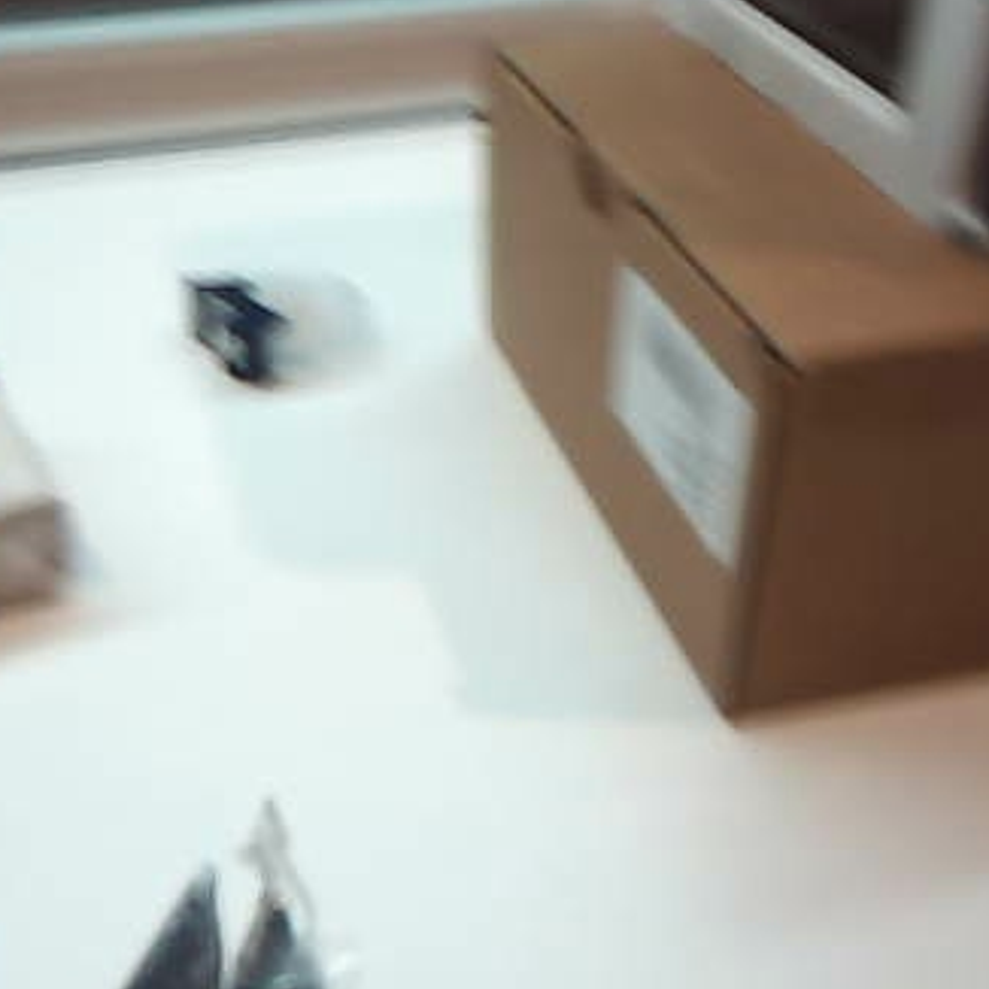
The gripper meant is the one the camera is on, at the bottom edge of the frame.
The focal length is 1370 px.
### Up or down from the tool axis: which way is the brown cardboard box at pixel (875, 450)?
down

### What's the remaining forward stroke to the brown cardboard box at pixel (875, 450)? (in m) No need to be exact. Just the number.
0.16

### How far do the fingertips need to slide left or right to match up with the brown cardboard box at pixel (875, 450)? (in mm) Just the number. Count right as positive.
104

